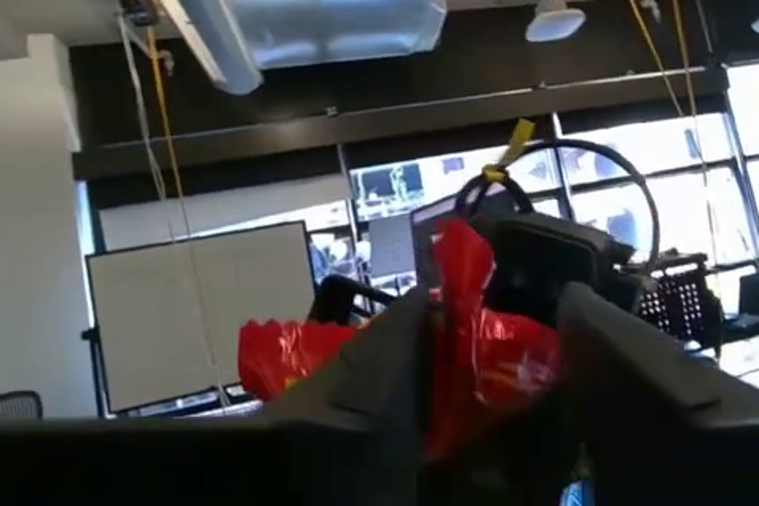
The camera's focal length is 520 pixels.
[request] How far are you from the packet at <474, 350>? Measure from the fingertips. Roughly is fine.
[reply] 1 centimetre
